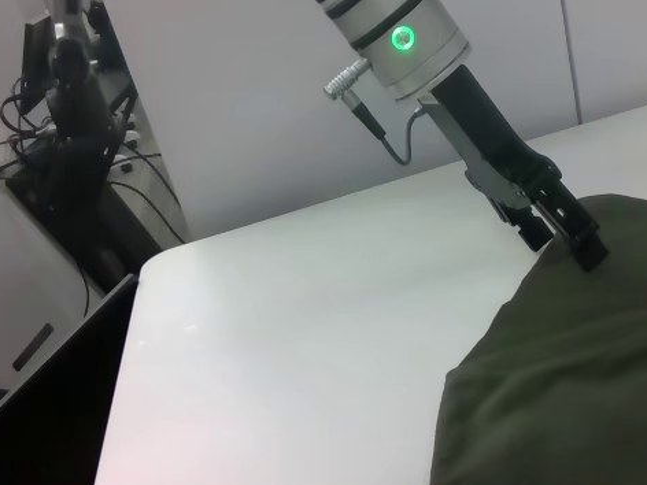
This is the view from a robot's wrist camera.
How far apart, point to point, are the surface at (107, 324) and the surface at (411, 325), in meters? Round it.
0.28 m
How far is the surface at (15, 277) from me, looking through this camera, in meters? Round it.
1.64 m
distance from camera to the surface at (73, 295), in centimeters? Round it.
166 cm
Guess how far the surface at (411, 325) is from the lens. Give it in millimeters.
540 mm
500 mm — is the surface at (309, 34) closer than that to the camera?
no
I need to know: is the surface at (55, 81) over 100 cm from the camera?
yes
